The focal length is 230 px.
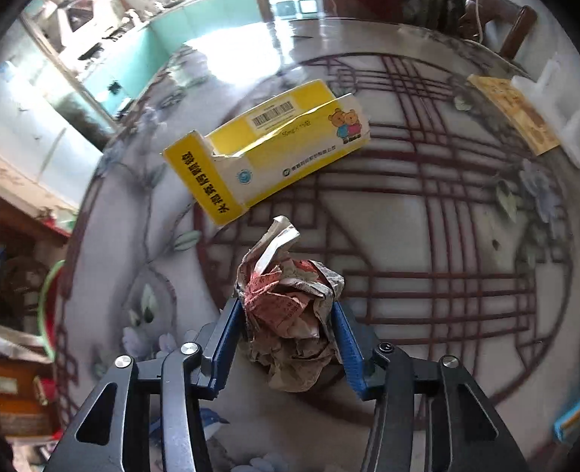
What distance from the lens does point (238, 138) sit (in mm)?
168

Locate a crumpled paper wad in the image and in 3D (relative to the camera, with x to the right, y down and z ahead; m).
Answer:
(290, 311), at (0.000, 0.033, 0.099)

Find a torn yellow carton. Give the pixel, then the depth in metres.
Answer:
[267,149], 0.149 metres

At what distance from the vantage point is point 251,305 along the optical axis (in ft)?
0.323

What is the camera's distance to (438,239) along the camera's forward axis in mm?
145

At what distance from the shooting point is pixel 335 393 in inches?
4.81

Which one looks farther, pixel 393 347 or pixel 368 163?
pixel 368 163

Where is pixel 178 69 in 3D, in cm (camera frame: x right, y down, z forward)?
(-21.1, -32.2, 32.0)

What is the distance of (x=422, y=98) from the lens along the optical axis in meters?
0.196

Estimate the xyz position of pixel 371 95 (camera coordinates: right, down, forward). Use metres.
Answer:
(0.088, -0.151, 0.206)

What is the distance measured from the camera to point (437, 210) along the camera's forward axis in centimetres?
15.2

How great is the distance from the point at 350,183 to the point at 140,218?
0.657 ft

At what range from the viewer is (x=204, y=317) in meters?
0.153

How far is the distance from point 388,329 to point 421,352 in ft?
0.101

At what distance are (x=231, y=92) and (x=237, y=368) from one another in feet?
0.964

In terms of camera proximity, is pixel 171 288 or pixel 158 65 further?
pixel 158 65

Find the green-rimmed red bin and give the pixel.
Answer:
(45, 300)

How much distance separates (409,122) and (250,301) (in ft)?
0.703

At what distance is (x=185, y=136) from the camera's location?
0.127 metres

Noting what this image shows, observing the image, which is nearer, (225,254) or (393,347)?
(393,347)
